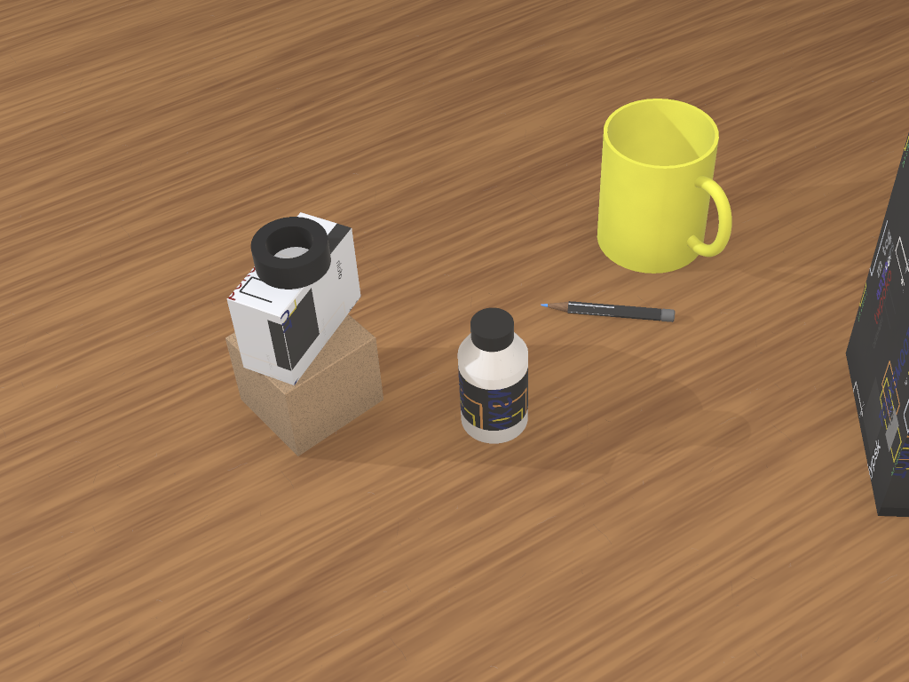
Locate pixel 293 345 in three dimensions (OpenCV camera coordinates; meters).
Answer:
(-0.109, 0.003, 0.826)

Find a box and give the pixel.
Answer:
(296, 314)

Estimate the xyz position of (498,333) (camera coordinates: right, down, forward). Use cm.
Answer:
(3.0, -0.5, 83.0)

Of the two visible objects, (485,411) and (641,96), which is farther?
(641,96)

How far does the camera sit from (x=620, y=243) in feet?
3.283

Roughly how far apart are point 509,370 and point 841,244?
13.98 inches

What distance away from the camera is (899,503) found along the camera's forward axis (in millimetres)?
824

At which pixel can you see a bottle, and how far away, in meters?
(494, 378), 0.843 meters

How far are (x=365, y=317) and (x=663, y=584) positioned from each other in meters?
0.331

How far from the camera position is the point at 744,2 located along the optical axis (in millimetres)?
1286

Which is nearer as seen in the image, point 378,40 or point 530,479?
point 530,479

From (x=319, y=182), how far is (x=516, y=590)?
18.16 inches

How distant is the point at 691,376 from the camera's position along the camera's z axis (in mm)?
931

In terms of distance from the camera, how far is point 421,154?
113.0 cm

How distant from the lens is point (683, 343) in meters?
0.955

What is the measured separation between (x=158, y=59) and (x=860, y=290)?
28.82 inches

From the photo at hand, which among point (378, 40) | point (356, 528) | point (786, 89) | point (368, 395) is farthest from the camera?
point (378, 40)

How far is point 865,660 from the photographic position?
0.764 m

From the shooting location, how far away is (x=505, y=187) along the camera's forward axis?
1.093m
